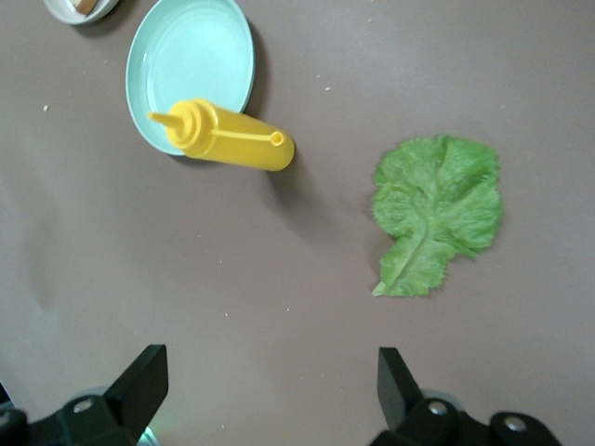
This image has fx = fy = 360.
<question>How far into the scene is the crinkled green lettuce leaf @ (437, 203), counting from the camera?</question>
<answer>about 32.9 cm</answer>
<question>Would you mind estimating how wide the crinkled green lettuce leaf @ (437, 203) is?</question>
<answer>about 10.9 cm</answer>
